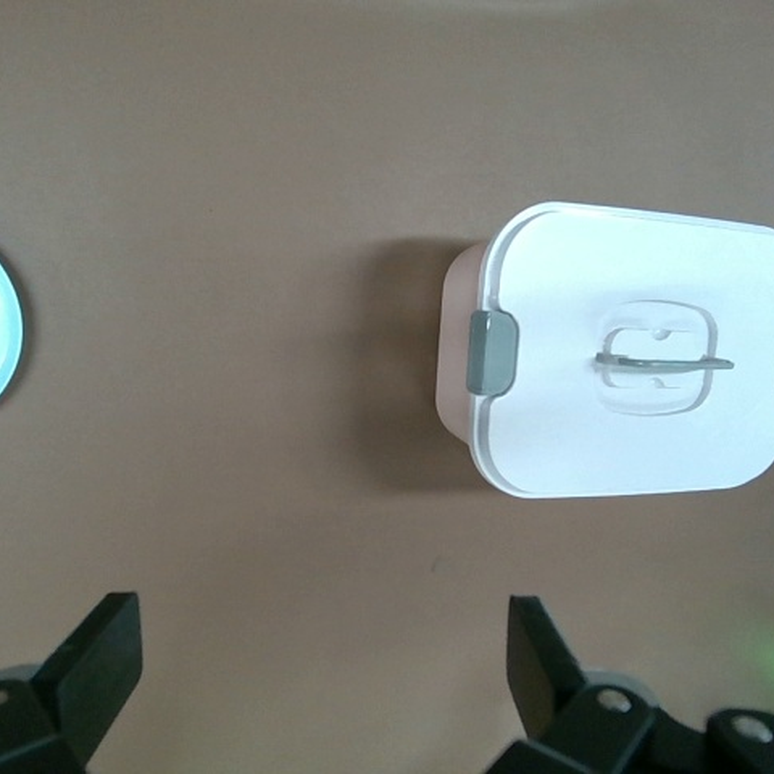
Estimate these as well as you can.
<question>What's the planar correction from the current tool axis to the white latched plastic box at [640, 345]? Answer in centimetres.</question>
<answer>It's 24.1 centimetres to the right and 7.1 centimetres up in the gripper's frame.</answer>
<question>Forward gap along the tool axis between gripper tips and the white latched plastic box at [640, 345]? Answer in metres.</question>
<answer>0.363 metres more.</answer>
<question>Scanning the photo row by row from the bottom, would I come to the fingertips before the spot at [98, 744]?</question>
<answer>No.</answer>
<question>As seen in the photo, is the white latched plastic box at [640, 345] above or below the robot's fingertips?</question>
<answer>The white latched plastic box at [640, 345] appears above the robot's fingertips in the photo.</answer>
